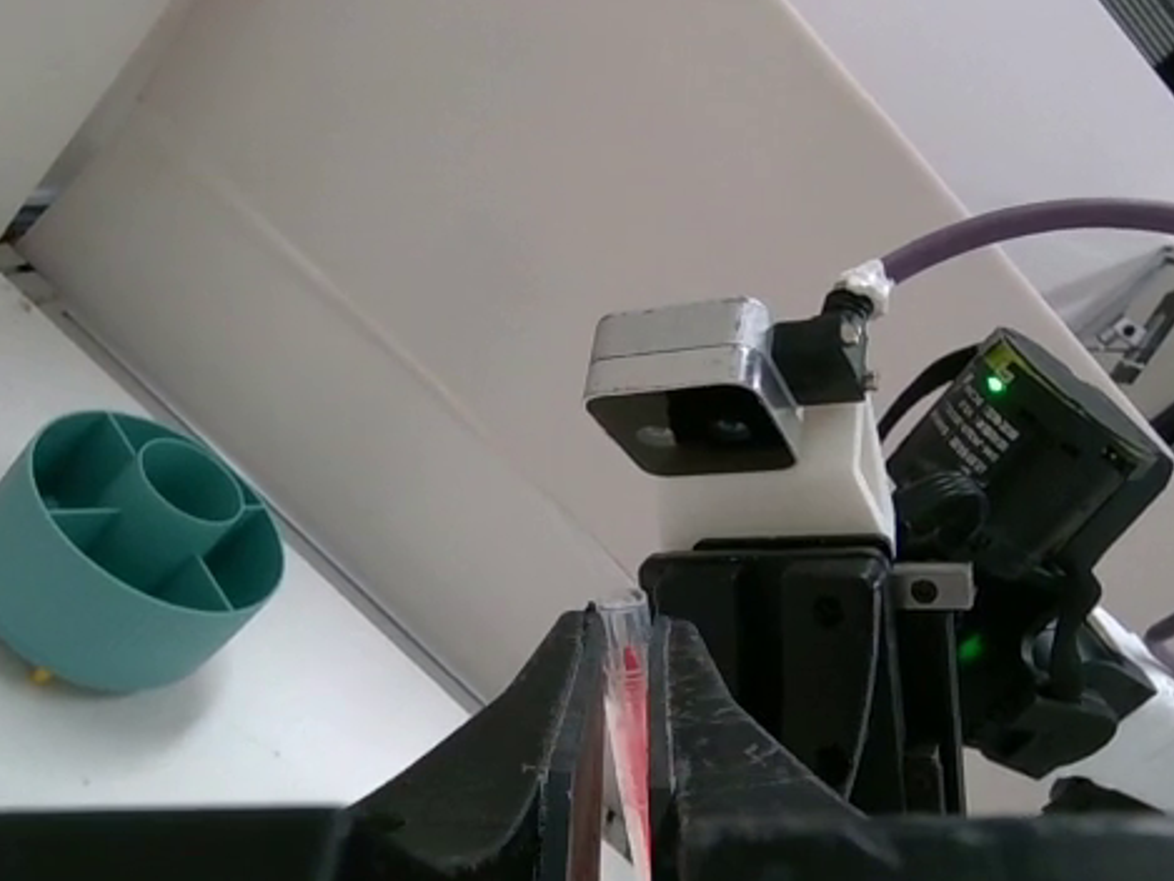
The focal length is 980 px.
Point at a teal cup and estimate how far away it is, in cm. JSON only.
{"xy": [123, 554], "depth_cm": 52.4}
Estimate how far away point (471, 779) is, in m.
0.085
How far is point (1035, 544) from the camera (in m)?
0.285
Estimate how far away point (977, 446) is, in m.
0.278
